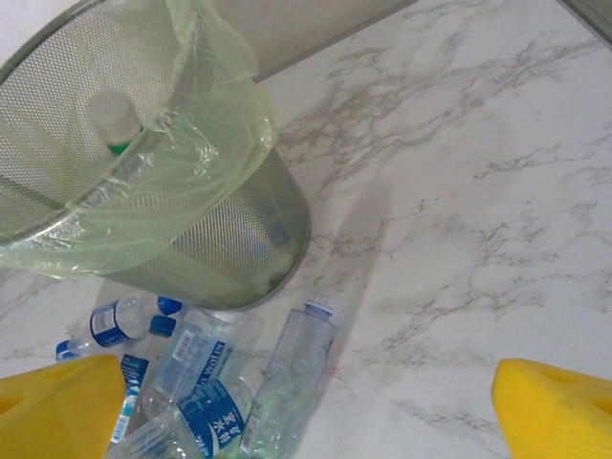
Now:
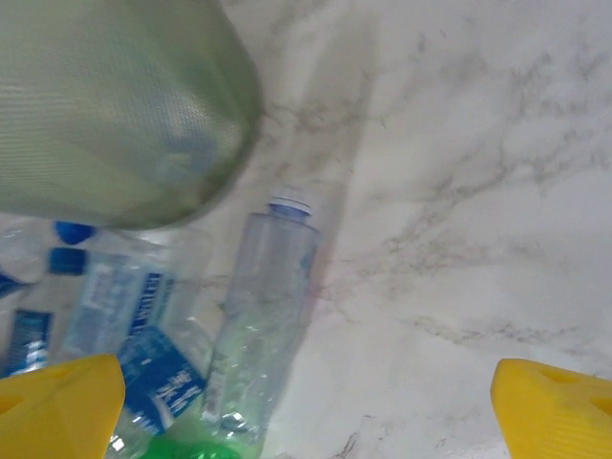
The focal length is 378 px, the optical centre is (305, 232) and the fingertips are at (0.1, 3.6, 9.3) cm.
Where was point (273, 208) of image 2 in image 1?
[307, 307]
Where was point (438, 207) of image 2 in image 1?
[423, 320]
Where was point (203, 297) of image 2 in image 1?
[250, 364]
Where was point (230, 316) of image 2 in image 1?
[268, 379]
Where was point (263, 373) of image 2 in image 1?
[285, 423]
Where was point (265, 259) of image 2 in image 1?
[297, 343]
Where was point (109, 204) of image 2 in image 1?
[199, 290]
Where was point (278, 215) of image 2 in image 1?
[310, 312]
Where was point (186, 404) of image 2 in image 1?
[230, 438]
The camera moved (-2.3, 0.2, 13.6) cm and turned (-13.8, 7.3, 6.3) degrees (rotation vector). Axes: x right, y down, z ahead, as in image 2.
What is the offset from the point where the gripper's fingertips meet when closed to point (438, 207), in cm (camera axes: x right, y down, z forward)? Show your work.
Same point in image 1: (423, 320)
Lens distortion: small
Without the rotation = (423, 320) rotated by (13.8, -7.3, -6.3) degrees = (373, 216)
Shift in x = 373 − 438 = -65 px
Pixels from centre = 373 − 305 = 68 px
Depth = (focal length × move right − pixels from centre × move ahead) ÷ shift = (378 × (-2.3) − 68 × 13.6) ÷ (-65) = (-869.4 − 924.8) ÷ (-65) = -1794.2 ÷ (-65) = 27.6 cm
Right of the camera = (x − centre x) × depth ÷ focal length = (438 − 305) × 27.6 ÷ 378 = 9.7 cm
Down from the camera = (y − centre y) × depth ÷ focal length = (207 − 232) × 27.6 ÷ 378 = -1.8 cm
Offset = (right, down, depth) − fingertips = (9.7, -1.8, 27.6) − (0.1, 3.6, 9.3) = (9.6, -5.4, 18.3) cm
Would the fingertips close on that exact spot? no
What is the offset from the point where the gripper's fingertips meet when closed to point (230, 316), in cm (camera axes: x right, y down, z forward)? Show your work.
Same point in image 1: (268, 379)
Lens distortion: small
Without the rotation = (268, 379) rotated by (13.8, -7.3, -6.3) degrees = (233, 289)
Shift in y = 289 − 316 = -27 px
Pixels from centre = 289 − 232 = 57 px
Depth = (focal length × move down − pixels from centre × move ahead) ÷ shift = (378 × 0.2 − 57 × 13.6) ÷ (-27) = (75.6 − 775.2) ÷ (-27) = -699.6 ÷ (-27) = 25.9 cm
Right of the camera = (x − centre x) × depth ÷ focal length = (230 − 305) × 25.9 ÷ 378 = -5.1 cm
Down from the camera = (y − centre y) × depth ÷ focal length = (316 − 232) × 25.9 ÷ 378 = 5.8 cm
Offset = (right, down, depth) − fingertips = (-5.1, 5.8, 25.9) − (0.1, 3.6, 9.3) = (-5.2, 2.2, 16.6) cm
Would the fingertips close on that exact spot? no
